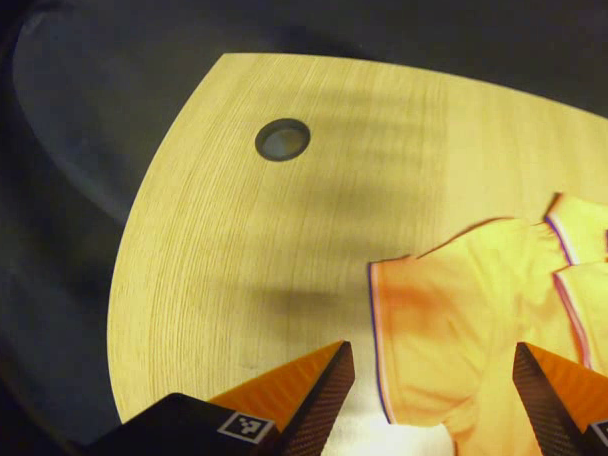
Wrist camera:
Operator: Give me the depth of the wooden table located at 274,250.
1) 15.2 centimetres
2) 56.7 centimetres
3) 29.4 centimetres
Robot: 3)
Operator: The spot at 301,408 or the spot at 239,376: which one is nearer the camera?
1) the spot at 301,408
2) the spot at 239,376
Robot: 1)
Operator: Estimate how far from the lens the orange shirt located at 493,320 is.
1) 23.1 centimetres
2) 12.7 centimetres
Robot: 1)
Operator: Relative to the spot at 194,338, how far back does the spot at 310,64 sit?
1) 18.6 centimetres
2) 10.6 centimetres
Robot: 2)
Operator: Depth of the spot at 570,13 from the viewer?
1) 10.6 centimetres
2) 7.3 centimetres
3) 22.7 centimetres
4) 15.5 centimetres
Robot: 4)
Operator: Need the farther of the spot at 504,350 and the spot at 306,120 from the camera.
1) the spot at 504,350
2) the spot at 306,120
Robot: 2)
